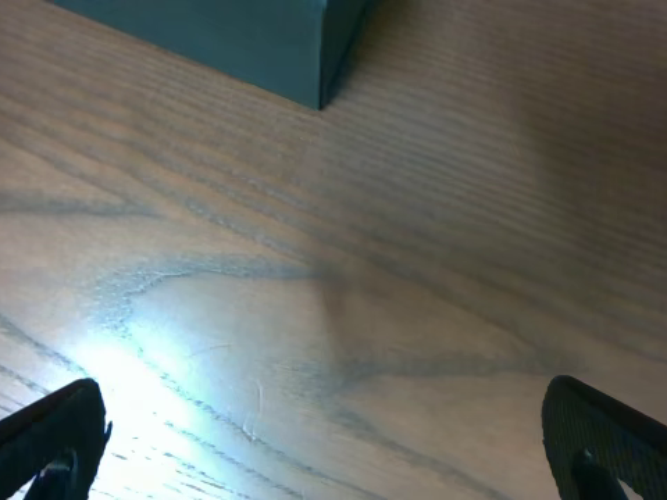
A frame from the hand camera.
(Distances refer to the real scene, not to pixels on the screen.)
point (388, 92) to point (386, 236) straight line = 6.4 cm.
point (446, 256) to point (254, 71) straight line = 11.0 cm.
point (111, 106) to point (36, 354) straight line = 11.4 cm.
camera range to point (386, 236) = 19.5 cm.
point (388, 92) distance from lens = 19.9 cm.
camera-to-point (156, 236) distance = 19.4 cm.
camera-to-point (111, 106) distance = 19.8 cm.
